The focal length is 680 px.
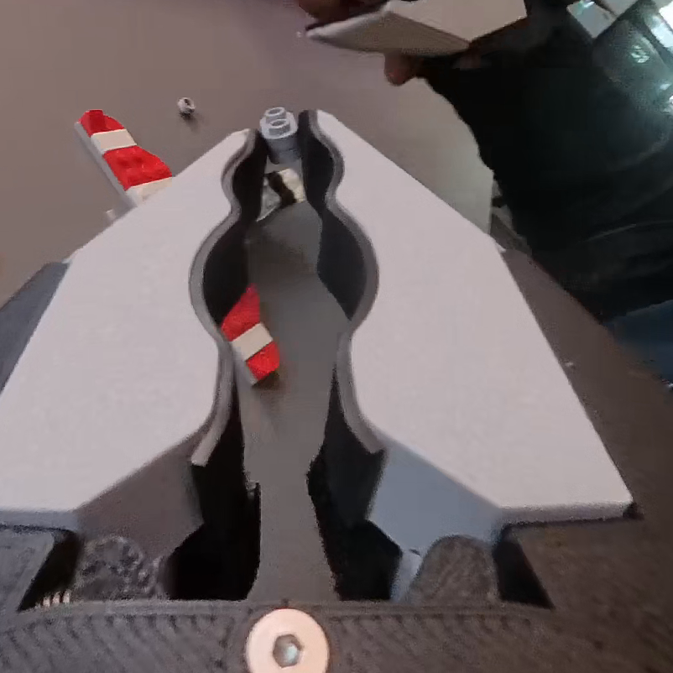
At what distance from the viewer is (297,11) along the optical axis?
1.458 ft

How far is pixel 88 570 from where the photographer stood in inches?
2.46

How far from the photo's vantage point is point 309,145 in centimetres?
12.0

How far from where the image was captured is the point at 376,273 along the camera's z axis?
9.3 cm

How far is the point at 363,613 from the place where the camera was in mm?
59

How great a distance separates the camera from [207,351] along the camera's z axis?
82 mm

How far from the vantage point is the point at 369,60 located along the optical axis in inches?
19.53

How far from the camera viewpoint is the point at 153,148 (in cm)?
25.6

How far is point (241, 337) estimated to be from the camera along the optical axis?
0.766ft
